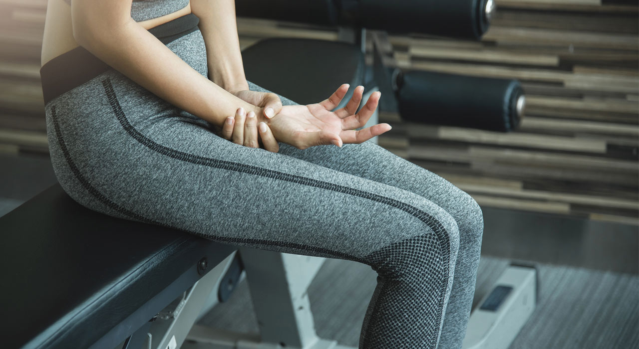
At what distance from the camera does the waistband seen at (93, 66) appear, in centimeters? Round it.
126 centimeters
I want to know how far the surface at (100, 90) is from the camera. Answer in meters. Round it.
1.24 meters
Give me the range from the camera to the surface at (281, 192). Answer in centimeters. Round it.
120 centimeters
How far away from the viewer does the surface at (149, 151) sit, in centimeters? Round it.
122 centimeters
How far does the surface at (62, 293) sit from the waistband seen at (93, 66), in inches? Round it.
13 inches
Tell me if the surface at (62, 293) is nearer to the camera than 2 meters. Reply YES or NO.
YES
